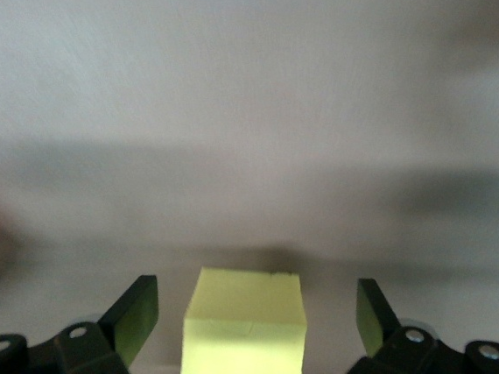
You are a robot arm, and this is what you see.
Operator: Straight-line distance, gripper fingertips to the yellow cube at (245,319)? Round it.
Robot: Roughly 0.02 m.
